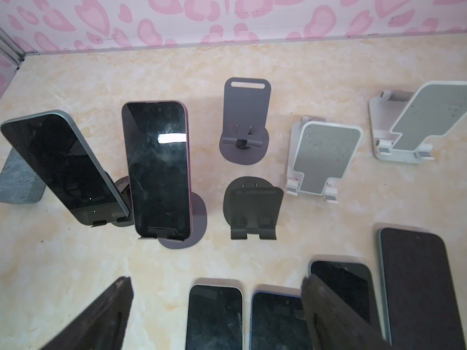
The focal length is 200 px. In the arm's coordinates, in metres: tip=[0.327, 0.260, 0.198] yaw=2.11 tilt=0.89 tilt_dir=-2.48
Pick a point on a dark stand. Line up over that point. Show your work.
Dark stand: pixel (252, 199)
Spot straight below the gripper: (234, 275)
Error right in the picture: about 0.027 m
Error up in the picture: about 0.071 m
Picture right, in the arm's axes = (cos(yaw), sin(yaw)) = (cos(2.11), sin(2.11)) = (-0.513, 0.858)
Picture up, in the arm's axes = (-sin(yaw), cos(yaw)) = (-0.858, -0.513)
Move = error right * picture right + error up * picture up = 0.027 * (-0.513, 0.858) + 0.071 * (-0.858, -0.513) = (-0.075, -0.013) m
Target = tip + move = (0.327, 0.260) + (-0.075, -0.013) = (0.252, 0.247) m
Distance to move = sqrt((-0.075)^2 + (-0.013)^2) = 0.076 m
Lined up before the move (within 0.02 m)? 0.076 >= 0.02, so no
